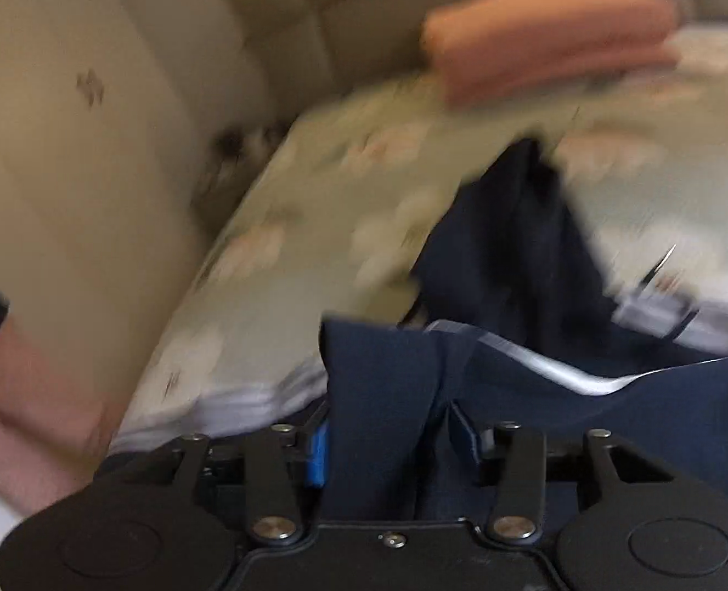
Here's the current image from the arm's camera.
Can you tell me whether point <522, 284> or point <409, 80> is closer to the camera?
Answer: point <522, 284>
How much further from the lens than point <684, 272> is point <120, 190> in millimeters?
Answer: 1064 millimetres
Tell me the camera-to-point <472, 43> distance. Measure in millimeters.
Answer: 752 millimetres
